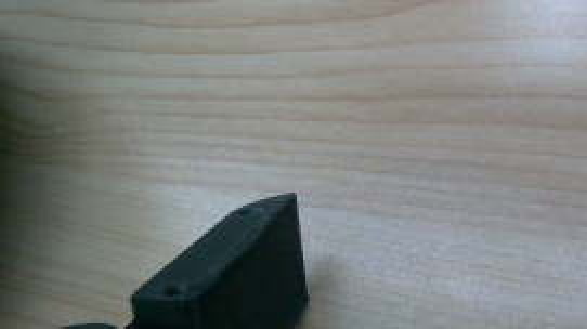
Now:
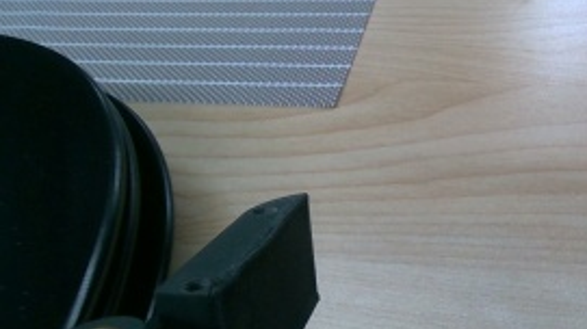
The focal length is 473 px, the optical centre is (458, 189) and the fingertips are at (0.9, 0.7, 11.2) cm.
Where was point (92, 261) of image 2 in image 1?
out of view
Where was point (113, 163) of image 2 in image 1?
out of view
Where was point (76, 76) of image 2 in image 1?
out of view
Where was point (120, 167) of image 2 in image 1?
out of view
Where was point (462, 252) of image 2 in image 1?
[424, 199]
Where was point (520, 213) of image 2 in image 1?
[508, 151]
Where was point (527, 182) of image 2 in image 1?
[520, 111]
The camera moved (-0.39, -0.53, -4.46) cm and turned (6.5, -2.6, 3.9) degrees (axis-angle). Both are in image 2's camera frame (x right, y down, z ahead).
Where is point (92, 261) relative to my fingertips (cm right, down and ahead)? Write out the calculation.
Match in image 1: out of view, so can't triangulate
Estimated depth ~ 11.3 cm
Right of the camera = (x - centre x) * depth / focal length = (92 - 458) * 11.3 / 473 = -8.7 cm
Down from the camera = (y - centre y) * depth / focal length = (261 - 189) * 11.3 / 473 = 1.7 cm
From the fingertips = (right, down, depth) - fingertips = (-8.7, 1.7, 11.3) - (0.9, 0.7, 11.2) = (-9.6, 1.0, 0.1) cm
Is that point where the fingertips would close? no
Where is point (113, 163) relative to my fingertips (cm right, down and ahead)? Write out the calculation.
Match in image 1: out of view, so can't triangulate
Estimated depth ~ 12.9 cm
Right of the camera = (x - centre x) * depth / focal length = (113 - 458) * 12.9 / 473 = -9.4 cm
Down from the camera = (y - centre y) * depth / focal length = (163 - 189) * 12.9 / 473 = -0.7 cm
From the fingertips = (right, down, depth) - fingertips = (-9.4, -0.7, 12.9) - (0.9, 0.7, 11.2) = (-10.3, -1.4, 1.7) cm
Is that point where the fingertips would close? no
